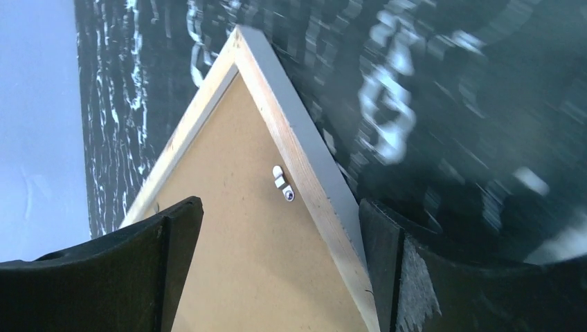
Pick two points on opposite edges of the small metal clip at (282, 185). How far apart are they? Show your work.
Real span ≈ 2.4 cm
Opposite edges: (273, 167), (291, 201)
Apparent span = √((291 - 273)² + (201 - 167)²) = 38 px
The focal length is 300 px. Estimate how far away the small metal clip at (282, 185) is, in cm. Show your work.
Depth = focal length × real span / apparent span = 300 × 2.4 / 38 = 18.9 cm
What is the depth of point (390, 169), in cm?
14.4
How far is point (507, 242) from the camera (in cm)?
11.4
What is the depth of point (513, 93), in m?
0.109
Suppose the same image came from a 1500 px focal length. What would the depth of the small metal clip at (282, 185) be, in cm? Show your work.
Depth = focal length × real span / apparent span = 1500 × 2.4 / 38 = 94.7 cm
